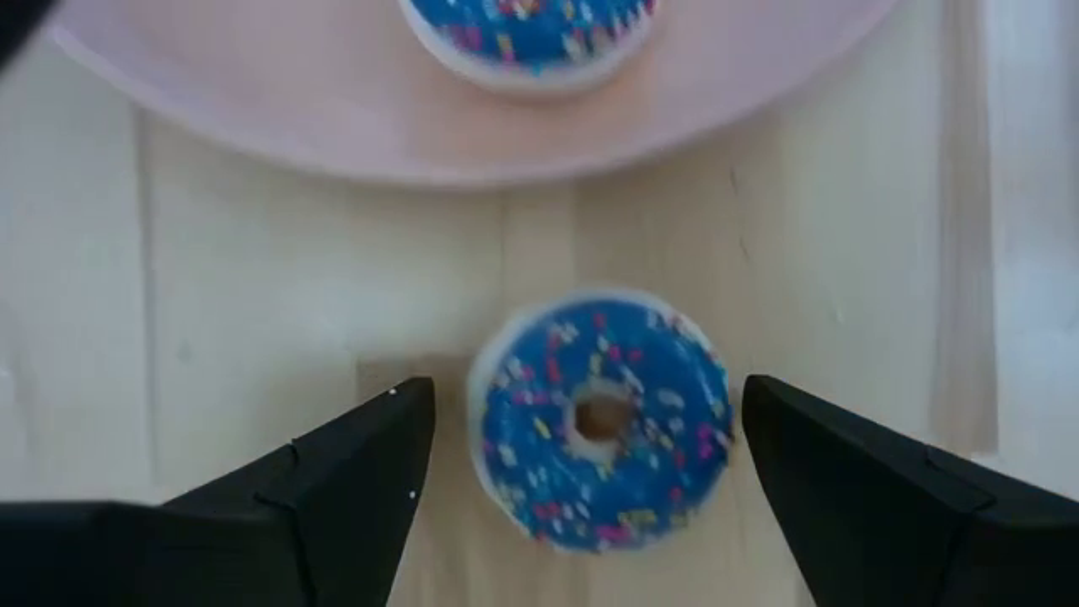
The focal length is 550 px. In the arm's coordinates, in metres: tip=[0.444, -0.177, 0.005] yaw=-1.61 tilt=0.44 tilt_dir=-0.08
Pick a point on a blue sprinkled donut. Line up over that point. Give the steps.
Blue sprinkled donut: pixel (597, 496)
Spot straight below the gripper: (594, 404)
Error right in the image ≈ -0.001 m
Error up in the image ≈ -0.014 m
Image right, in the arm's axes = (cos(yaw), sin(yaw)) = (cos(-1.61), sin(-1.61)) = (-0.039, -0.999)
Image up, in the arm's axes = (-sin(yaw), cos(yaw)) = (0.999, -0.039)
Move = error right × image right + error up × image up = -0.001 × (-0.039, -0.999) + (-0.014) × (0.999, -0.039) = (-0.014, 0.002) m
Goal = tip + move = (0.444, -0.177) + (-0.014, 0.002) = (0.430, -0.175) m
Length of the move = √((-0.014)² + 0.002²) = 0.014 m
Lined up before the move (within 0.02 m)? 0.014 < 0.02, so yes
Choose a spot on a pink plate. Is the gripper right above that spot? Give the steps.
Pink plate: pixel (305, 81)
Spot straight below the gripper: (594, 404)
Error right in the image ≈ -0.052 m
Error up in the image ≈ 0.058 m
Image right, in the arm's axes = (cos(yaw), sin(yaw)) = (cos(-1.61), sin(-1.61)) = (-0.039, -0.999)
Image up, in the arm's axes = (-sin(yaw), cos(yaw)) = (0.999, -0.039)
Move = error right × image right + error up × image up = -0.052 × (-0.039, -0.999) + 0.058 × (0.999, -0.039) = (0.060, 0.050) m
Goal = tip + move = (0.444, -0.177) + (0.060, 0.050) = (0.504, -0.127) m
Length of the move = √(0.060² + 0.050²) = 0.078 m
Lined up (within 0.02 m)? 0.078 ≥ 0.02, so no
